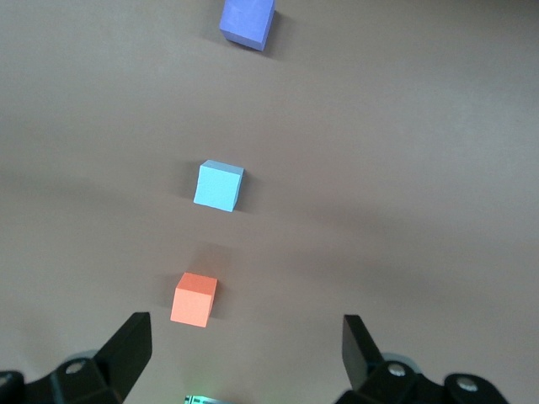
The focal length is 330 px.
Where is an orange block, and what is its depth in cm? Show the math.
Pixel: (195, 289)
Edge pixels: (188, 323), (198, 275)
Span in the image = √((198 − 188)² + (323 − 275)²) = 49 px
True span ≈ 8.1 cm
Depth = focal length × true span ÷ span in the image = 330 × 8.1 ÷ 49 = 54.6 cm
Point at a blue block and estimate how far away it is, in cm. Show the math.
Pixel: (246, 18)
Edge pixels: (222, 15), (269, 26)
Span in the image = √((269 − 222)² + (26 − 15)²) = 48 px
True span ≈ 6.2 cm
Depth = focal length × true span ÷ span in the image = 330 × 6.2 ÷ 48 = 42.6 cm
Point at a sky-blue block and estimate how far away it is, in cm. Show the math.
Pixel: (220, 178)
Edge pixels: (198, 180), (238, 190)
Span in the image = √((238 − 198)² + (190 − 180)²) = 41 px
True span ≈ 6.1 cm
Depth = focal length × true span ÷ span in the image = 330 × 6.1 ÷ 41 = 49.1 cm
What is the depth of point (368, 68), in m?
0.495
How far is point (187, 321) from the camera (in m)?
0.544
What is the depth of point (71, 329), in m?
0.616
